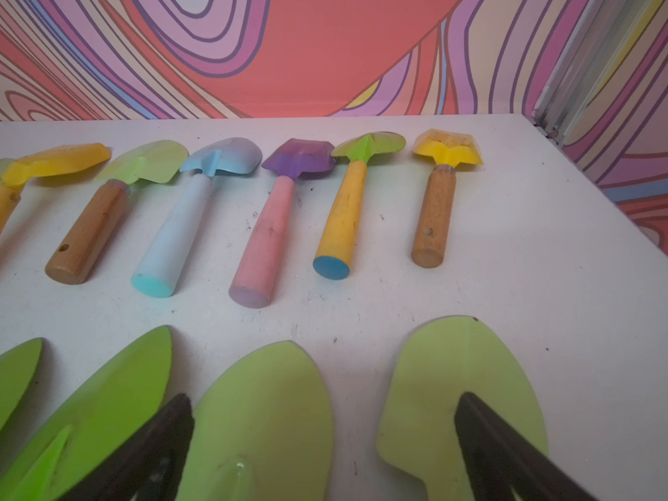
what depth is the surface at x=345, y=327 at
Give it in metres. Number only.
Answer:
0.173
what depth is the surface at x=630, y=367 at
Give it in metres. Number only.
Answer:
0.162
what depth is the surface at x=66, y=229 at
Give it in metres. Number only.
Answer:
0.223
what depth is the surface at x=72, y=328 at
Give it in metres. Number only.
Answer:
0.169
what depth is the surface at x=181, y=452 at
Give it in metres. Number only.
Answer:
0.087
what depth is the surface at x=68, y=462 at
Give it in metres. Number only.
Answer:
0.108
